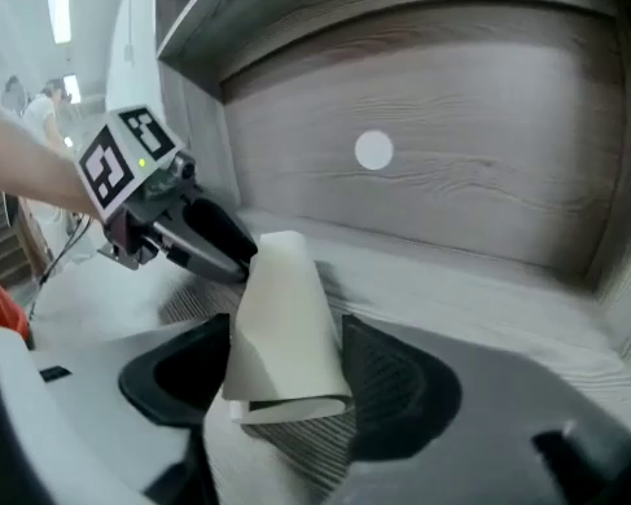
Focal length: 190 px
(1) Need to know how much deeper pixel 285,119 is than pixel 235,282.
(A) 3.4 in
(B) 4.9 in
Solution: A
(2) I'd like the distance from the camera to pixel 345,246.
(A) 10.3 in
(B) 20.0 in
Solution: A
(3) What's the as-the-crow-flies distance from pixel 235,282 to pixel 263,210?
(A) 10.0 in
(B) 4.7 in
(C) 6.8 in
(D) 14.5 in
Solution: A
(4) Any idea how far pixel 285,119 is from pixel 401,197?
(A) 12.3 in
(B) 8.5 in
(C) 17.8 in
(D) 5.8 in
Solution: B
(5) Pick the nearer of pixel 263,210 and pixel 401,197.
(A) pixel 401,197
(B) pixel 263,210
Solution: A
(6) From the camera, how far is pixel 184,110?
(A) 9.9 in
(B) 5.0 in
(C) 3.6 in
(D) 7.1 in
Solution: A
(7) Report the point-to-point distance between pixel 296,119 and pixel 345,246.
(A) 8.2 in
(B) 15.8 in
Solution: A
(8) What's the distance to pixel 296,119 from the camera position?
(A) 7.2 in
(B) 10.3 in
(C) 5.1 in
(D) 14.7 in
Solution: B
